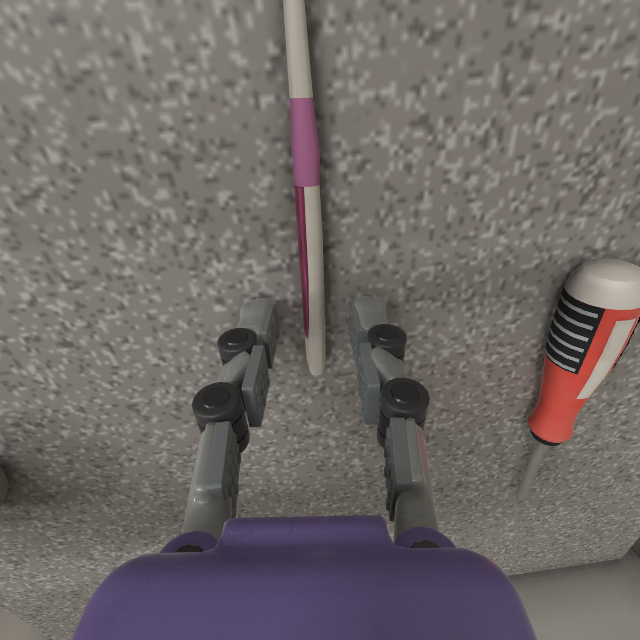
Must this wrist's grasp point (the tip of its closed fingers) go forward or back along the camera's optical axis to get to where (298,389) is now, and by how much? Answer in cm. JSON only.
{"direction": "forward", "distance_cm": 5.4}

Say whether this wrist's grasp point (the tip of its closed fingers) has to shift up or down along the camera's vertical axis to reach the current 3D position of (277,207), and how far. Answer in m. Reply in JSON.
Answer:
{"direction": "up", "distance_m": 0.048}

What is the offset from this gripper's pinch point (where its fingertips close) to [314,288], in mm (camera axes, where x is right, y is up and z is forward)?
(0, 19, 6)

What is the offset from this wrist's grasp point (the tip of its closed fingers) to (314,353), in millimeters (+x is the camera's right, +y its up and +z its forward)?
(0, -8, 23)

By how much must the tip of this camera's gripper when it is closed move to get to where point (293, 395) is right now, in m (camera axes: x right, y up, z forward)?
(-0.011, -0.033, 0.056)

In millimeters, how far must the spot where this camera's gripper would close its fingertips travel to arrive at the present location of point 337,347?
43

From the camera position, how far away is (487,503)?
0.267 metres

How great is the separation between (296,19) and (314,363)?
11.7cm

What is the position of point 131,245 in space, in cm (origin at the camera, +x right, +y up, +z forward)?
(-7.2, 2.8, 13.4)

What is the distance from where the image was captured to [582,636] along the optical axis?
12.27 inches

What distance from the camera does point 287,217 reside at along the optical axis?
13.4 cm

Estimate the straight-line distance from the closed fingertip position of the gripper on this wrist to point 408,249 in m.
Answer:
0.055

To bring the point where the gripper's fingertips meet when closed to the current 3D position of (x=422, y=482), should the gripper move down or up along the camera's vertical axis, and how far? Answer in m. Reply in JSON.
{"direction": "down", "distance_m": 0.028}

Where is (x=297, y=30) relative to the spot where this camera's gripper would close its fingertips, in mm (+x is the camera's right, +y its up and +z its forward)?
(-4, 85, -34)

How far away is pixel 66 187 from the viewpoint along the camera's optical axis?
0.121 m

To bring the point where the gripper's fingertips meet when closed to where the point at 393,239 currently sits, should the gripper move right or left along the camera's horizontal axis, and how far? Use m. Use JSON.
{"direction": "right", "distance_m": 0.032}

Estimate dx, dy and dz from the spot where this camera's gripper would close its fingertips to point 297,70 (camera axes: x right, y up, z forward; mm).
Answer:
(-4, 77, -30)

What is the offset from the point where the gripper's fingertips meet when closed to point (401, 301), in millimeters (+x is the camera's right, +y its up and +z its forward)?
(39, 15, 29)
